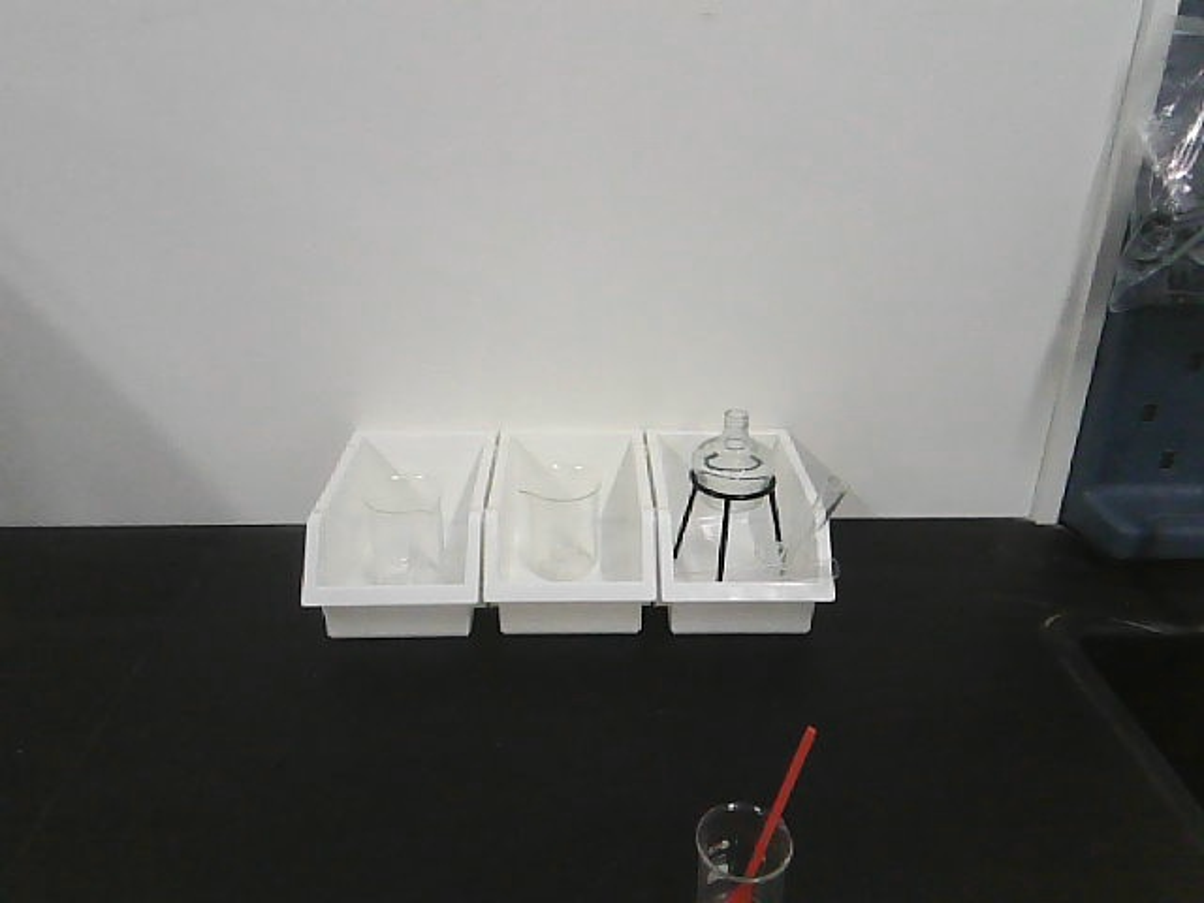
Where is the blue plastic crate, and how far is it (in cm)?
(1135, 488), 100.6 cm
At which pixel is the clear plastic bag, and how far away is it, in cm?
(1159, 266), 84.2 cm
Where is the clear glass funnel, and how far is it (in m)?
(807, 497), 0.885 m
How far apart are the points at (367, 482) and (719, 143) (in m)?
0.50
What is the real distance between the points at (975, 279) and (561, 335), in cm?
43.1
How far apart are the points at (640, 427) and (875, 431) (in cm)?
25.8
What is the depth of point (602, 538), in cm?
99.4
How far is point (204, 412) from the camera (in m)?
1.00
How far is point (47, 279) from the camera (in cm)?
92.2
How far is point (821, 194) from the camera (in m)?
0.91
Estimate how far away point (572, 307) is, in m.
0.95
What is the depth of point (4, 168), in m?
0.88
